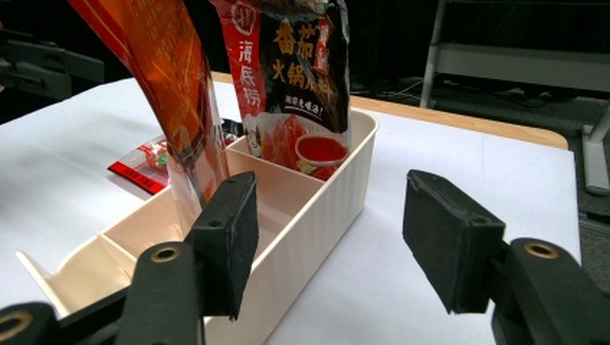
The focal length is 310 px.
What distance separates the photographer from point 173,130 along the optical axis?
102mm

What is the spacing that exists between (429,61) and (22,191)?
1668 millimetres

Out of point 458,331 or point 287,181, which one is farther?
point 287,181

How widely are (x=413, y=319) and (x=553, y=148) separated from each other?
28.7 cm

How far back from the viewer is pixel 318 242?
0.721 ft

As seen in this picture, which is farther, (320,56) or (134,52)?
(320,56)

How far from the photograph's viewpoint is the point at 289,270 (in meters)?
0.194

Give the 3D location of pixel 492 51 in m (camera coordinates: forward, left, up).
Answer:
(1.471, -0.892, 0.577)

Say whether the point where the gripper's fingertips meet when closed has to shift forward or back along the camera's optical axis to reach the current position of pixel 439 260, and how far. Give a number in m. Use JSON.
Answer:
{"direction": "back", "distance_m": 0.032}

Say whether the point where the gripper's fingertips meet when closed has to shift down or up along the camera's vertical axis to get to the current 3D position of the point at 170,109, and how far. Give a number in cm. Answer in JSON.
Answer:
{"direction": "up", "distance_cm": 2.6}

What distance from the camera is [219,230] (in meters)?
0.069

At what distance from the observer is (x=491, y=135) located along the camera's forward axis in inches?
15.31

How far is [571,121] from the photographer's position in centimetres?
161.2

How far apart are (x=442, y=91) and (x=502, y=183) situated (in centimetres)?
186.4

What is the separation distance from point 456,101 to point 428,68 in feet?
1.291

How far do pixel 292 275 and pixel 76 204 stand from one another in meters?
0.280

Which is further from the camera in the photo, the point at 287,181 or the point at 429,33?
the point at 429,33

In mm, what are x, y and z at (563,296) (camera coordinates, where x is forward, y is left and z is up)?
(53, -44, -21)

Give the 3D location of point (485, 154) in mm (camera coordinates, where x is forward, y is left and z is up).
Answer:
(360, -210, 21)

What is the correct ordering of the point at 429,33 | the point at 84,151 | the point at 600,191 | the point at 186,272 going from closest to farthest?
the point at 186,272
the point at 84,151
the point at 600,191
the point at 429,33

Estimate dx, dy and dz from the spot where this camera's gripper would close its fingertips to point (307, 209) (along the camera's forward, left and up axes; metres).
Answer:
(0.068, 0.007, -0.015)

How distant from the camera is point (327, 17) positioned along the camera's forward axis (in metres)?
0.178

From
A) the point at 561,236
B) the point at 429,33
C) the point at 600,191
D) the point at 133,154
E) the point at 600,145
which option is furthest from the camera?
the point at 429,33

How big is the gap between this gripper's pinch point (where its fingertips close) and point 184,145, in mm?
53

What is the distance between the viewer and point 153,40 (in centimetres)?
9.7

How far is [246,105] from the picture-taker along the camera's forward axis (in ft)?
0.971

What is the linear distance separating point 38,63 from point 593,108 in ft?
7.578
